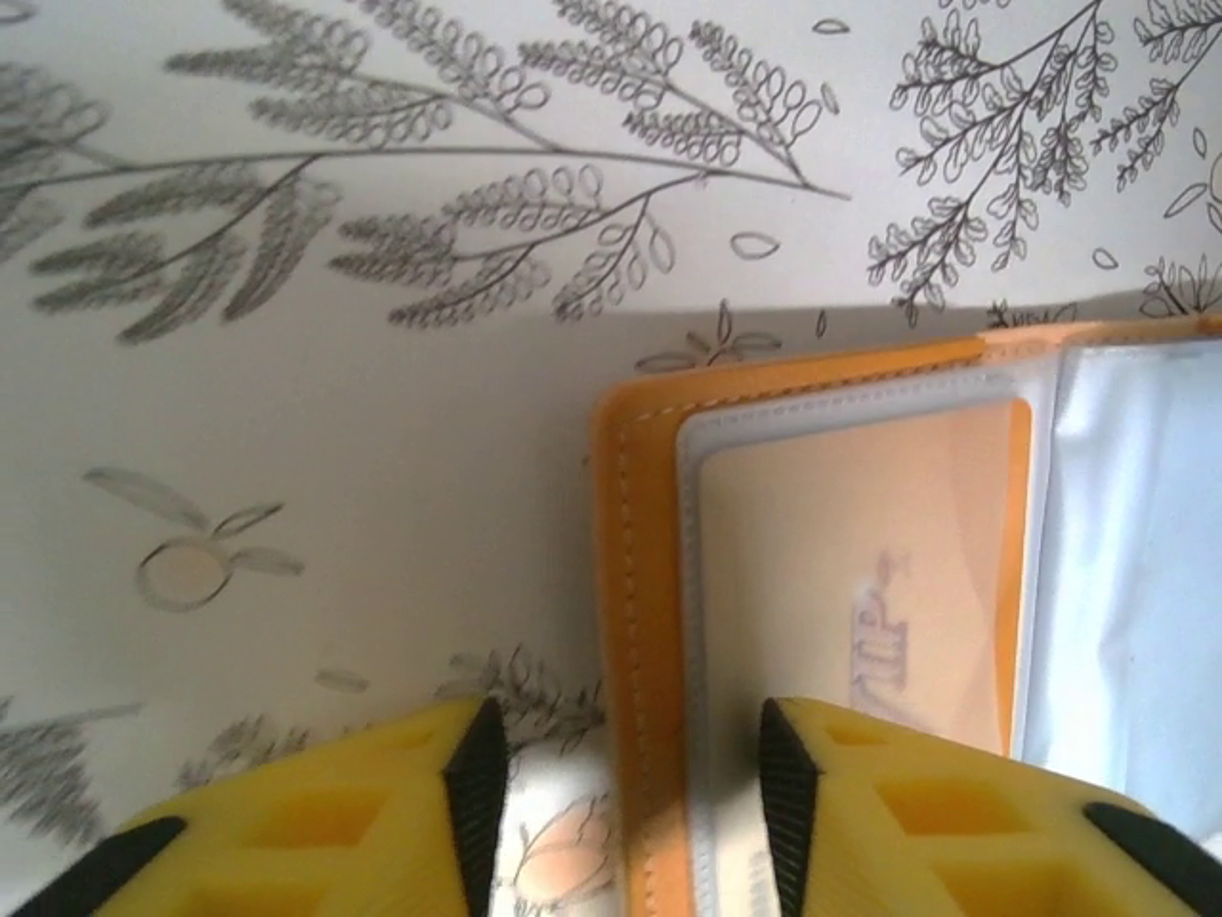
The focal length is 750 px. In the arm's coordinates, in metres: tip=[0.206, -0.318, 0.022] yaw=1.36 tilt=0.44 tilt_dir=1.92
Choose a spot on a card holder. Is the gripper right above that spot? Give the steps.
Card holder: at (659, 428)
Where the gripper would land: (629, 728)
Offset right in the image ≈ 0.004 m
Offset up in the image ≈ 0.039 m
Image right, in the arm's axes = (cos(yaw), sin(yaw)) = (cos(1.36), sin(1.36)) = (0.209, 0.978)
Image up, in the arm's axes = (-sin(yaw), cos(yaw)) = (-0.978, 0.209)
Move = offset right · image right + offset up · image up = 0.004 · (0.209, 0.978) + 0.039 · (-0.978, 0.209) = (-0.037, 0.012) m
Target = tip + move = (0.206, -0.318) + (-0.037, 0.012) = (0.169, -0.306) m
Length of the move = √((-0.037)² + 0.012²) = 0.039 m
Lined up (within 0.02 m)? 0.039 ≥ 0.02, so no
